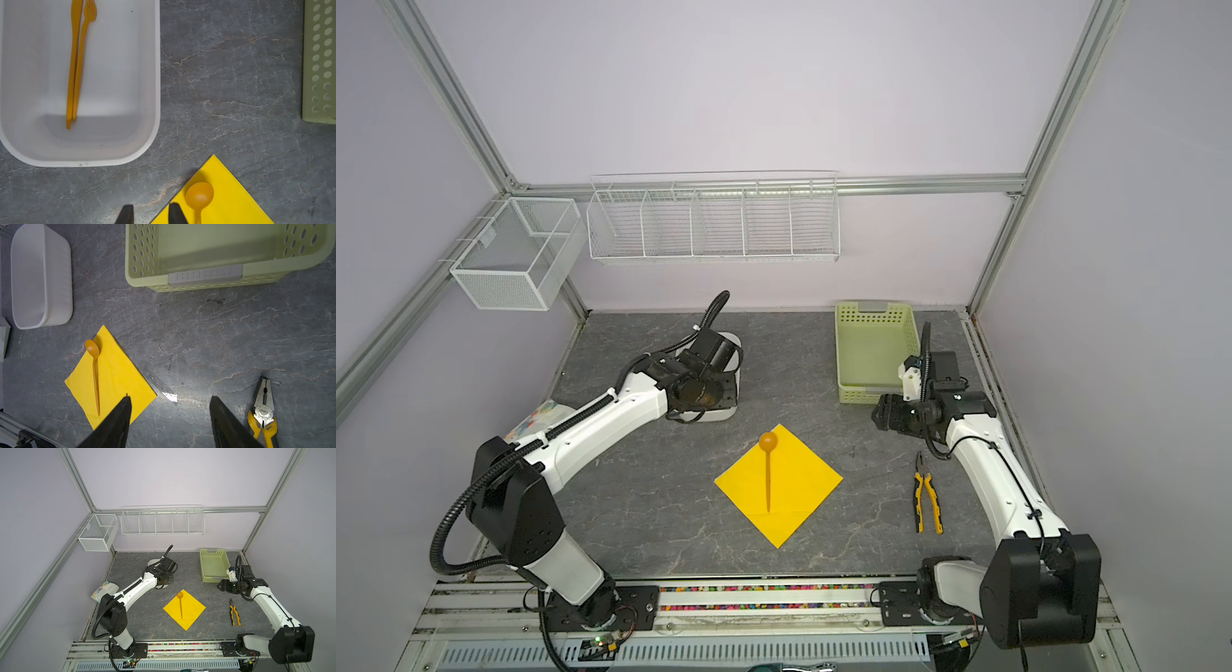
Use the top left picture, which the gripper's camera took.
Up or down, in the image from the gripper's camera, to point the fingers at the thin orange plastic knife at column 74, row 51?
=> up
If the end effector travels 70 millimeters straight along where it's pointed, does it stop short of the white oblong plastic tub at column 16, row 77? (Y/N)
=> Y
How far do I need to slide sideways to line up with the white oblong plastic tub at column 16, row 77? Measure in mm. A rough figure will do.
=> left: 142 millimeters
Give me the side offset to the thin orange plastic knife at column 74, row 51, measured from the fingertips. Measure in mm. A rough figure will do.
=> left: 100 millimeters
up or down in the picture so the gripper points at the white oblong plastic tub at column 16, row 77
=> up
